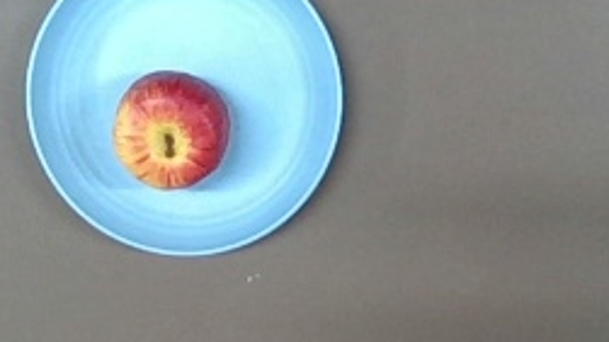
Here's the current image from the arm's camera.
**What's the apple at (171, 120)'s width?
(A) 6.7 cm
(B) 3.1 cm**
A

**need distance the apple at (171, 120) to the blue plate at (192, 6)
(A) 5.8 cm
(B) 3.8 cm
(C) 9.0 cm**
C

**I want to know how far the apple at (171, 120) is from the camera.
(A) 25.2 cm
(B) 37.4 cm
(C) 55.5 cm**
C

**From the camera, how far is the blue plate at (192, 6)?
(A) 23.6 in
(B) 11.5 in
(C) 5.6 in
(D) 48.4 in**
A

